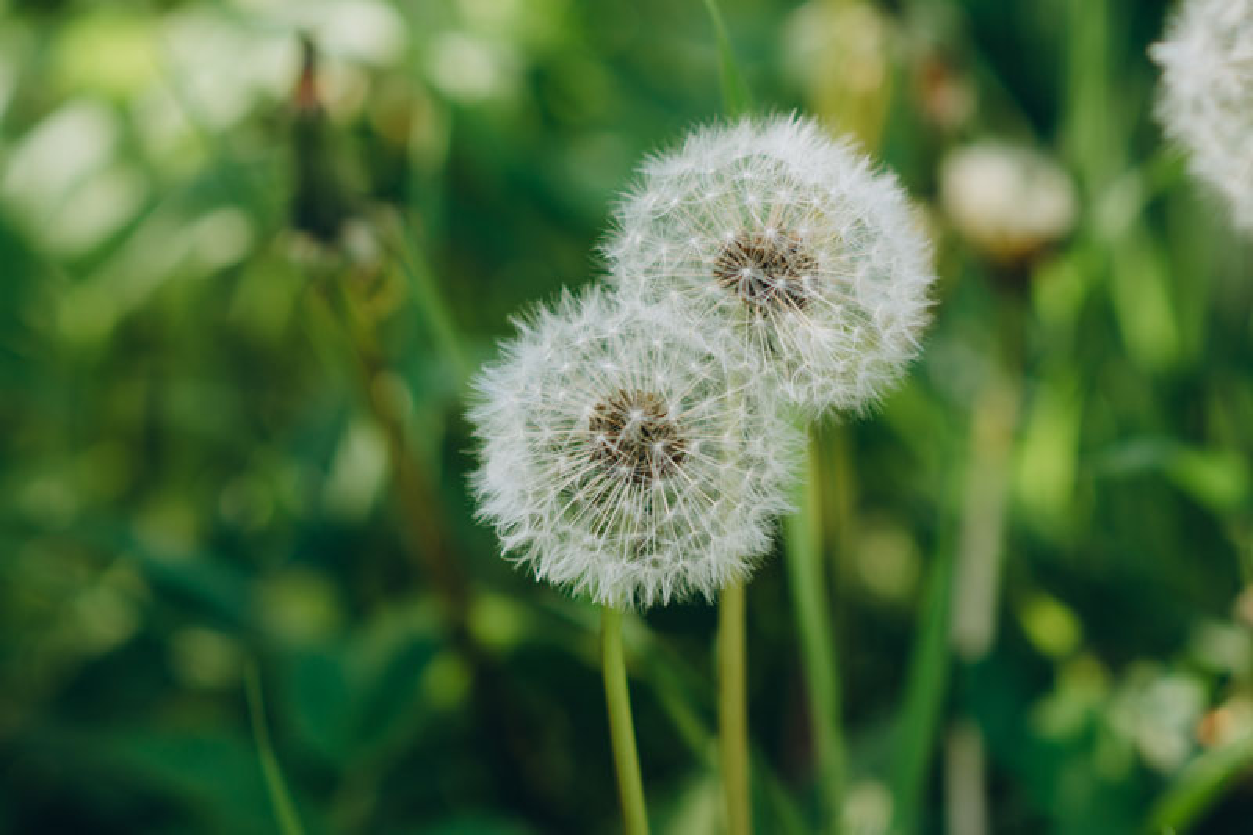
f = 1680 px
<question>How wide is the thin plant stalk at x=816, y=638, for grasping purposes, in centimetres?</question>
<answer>approximately 0.5 cm</answer>
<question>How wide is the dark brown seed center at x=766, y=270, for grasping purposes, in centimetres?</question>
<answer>approximately 1.2 cm</answer>
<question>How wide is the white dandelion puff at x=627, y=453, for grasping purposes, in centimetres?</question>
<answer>approximately 3.9 cm</answer>
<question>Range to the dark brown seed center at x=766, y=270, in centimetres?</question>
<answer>approximately 20.4 cm</answer>
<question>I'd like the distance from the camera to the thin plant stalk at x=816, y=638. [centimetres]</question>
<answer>approximately 24.3 cm</answer>
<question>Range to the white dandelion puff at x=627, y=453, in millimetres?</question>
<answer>approximately 200 mm</answer>
